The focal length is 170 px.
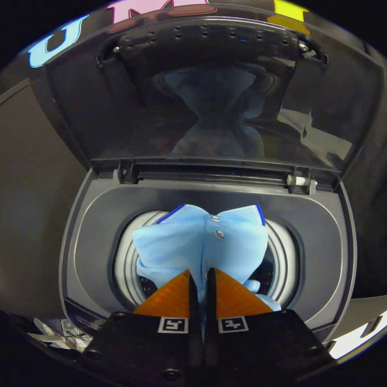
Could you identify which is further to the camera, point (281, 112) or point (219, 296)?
point (281, 112)

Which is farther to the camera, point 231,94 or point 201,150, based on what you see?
point 201,150

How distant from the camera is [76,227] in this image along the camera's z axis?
214mm

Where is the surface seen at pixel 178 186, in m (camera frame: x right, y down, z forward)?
(-0.022, -0.012, 0.256)

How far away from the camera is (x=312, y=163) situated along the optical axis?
219 mm

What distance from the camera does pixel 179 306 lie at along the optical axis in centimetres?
8.3

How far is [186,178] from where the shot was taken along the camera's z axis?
0.26 m

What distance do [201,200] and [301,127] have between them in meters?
0.19

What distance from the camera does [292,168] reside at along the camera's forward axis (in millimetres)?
234

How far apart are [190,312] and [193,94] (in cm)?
22.5

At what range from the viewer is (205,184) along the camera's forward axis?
0.833 ft

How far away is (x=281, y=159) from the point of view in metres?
0.23

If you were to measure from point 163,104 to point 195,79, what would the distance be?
0.05 meters

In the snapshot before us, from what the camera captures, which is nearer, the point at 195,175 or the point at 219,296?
the point at 219,296

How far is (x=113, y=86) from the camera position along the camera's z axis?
151mm

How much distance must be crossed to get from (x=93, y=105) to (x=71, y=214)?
0.18m

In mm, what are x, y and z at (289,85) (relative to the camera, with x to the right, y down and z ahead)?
(102, -139, 130)

